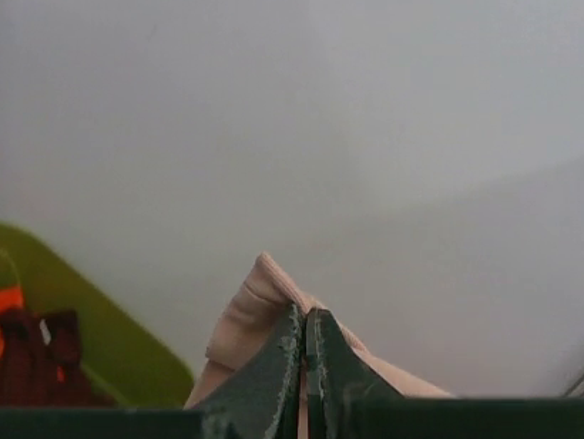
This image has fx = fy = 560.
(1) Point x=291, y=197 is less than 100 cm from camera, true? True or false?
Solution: True
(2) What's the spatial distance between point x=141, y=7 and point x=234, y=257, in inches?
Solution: Approx. 13.4 in
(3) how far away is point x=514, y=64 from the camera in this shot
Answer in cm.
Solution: Approx. 73.1 cm
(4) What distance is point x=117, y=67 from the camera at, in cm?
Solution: Approx. 66.6 cm
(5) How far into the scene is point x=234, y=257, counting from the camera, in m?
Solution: Approx. 0.801 m
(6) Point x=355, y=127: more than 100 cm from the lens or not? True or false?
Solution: False
